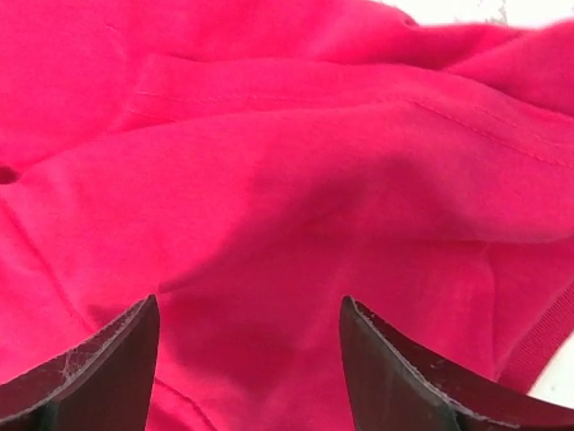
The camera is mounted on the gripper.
the cloth seen at (269, 153) distance from lens (cm) = 15.2
depth of the point at (17, 314) (cm) = 16.1
the point at (88, 220) range from camera (cm) = 15.5
the point at (47, 27) depth estimate (cm) = 16.5
